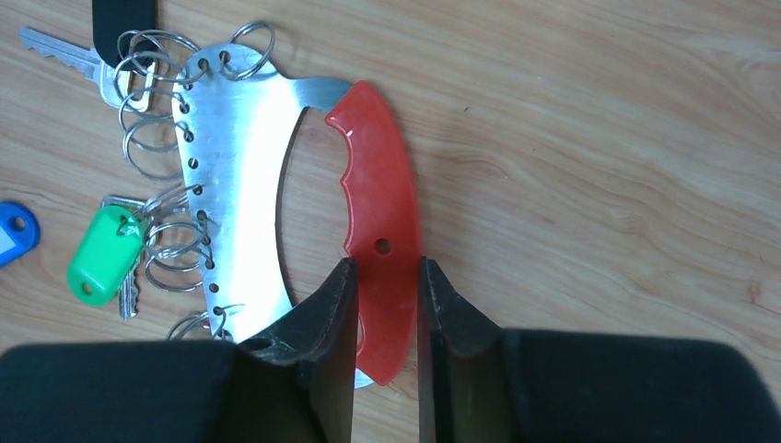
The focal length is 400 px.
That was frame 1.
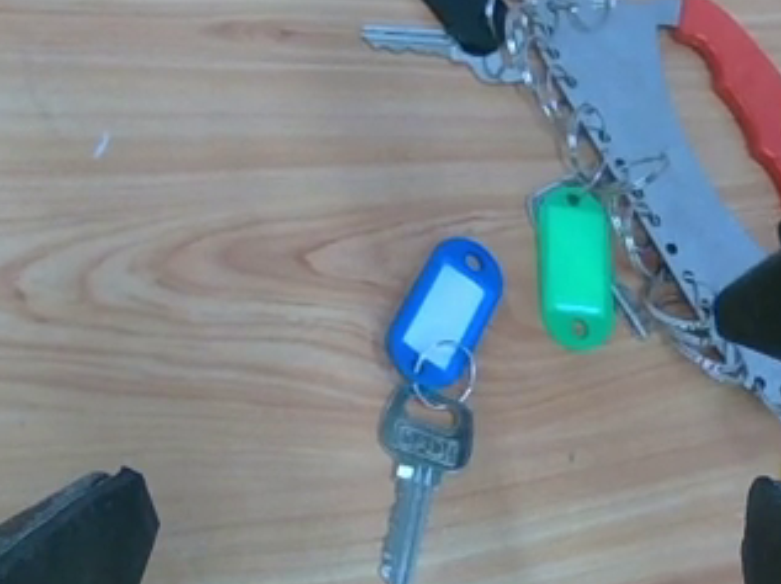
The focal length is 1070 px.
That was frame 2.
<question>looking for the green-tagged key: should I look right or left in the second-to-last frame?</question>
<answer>left</answer>
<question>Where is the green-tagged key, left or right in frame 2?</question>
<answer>right</answer>
